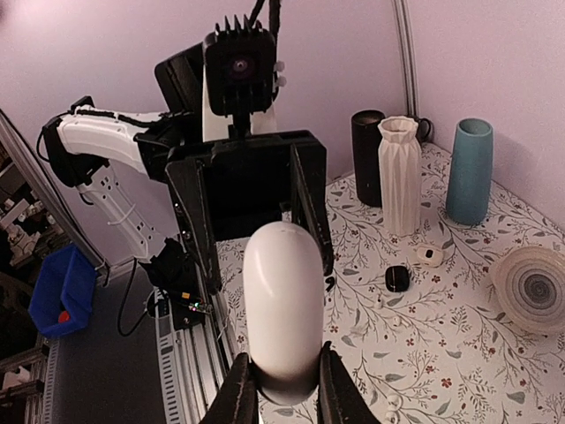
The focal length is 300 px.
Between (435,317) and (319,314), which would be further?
(435,317)

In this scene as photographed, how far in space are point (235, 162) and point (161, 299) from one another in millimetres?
575

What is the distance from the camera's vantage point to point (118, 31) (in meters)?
0.487

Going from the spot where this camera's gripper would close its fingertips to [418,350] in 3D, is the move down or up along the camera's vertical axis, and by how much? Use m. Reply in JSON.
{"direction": "down", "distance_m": 0.170}

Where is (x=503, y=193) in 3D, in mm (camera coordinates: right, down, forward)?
(530, -40, 592)

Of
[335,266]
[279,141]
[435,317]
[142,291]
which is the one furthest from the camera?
[142,291]

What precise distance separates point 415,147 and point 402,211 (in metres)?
0.135

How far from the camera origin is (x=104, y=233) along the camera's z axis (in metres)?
0.721

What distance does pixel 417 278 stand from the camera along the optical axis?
0.515 m

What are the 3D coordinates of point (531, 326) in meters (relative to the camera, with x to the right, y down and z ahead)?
(0.409, 0.191, 0.353)

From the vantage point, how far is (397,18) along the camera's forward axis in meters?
0.662

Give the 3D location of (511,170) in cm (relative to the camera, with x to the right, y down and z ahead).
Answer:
(53.6, -9.3, 56.5)

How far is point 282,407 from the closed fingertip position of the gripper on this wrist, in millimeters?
400

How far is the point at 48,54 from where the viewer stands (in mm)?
446

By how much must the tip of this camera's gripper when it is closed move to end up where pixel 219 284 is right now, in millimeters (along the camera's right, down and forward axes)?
(-32, -17, 45)

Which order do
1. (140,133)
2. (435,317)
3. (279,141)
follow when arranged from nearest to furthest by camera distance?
(279,141) < (140,133) < (435,317)

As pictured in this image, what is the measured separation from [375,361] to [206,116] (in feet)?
1.388

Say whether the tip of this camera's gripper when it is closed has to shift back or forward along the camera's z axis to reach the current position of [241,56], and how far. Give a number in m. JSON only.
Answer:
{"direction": "forward", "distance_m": 0.044}

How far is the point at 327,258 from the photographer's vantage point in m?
0.142

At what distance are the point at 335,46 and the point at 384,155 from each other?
358 millimetres

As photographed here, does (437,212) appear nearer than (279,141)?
No

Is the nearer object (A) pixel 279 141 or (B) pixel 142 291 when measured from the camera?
(A) pixel 279 141

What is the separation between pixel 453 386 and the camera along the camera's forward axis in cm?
34.8

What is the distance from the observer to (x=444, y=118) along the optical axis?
28.61 inches

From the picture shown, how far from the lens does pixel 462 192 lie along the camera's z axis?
0.524 meters

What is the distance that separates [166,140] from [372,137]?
42.0 centimetres

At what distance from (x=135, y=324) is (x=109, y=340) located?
0.088m
